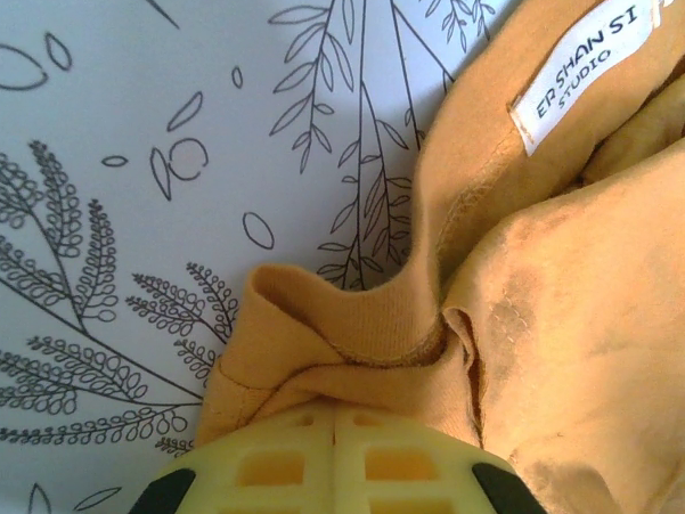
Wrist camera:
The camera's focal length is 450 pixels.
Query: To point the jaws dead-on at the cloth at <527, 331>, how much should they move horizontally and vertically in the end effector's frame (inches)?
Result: 1.8 right and 0.4 up
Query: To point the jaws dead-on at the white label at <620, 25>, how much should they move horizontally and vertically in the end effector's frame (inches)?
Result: 2.5 right and 3.0 up
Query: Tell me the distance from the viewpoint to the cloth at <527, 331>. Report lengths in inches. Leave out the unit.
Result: 4.2
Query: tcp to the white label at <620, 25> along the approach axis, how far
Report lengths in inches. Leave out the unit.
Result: 1.6
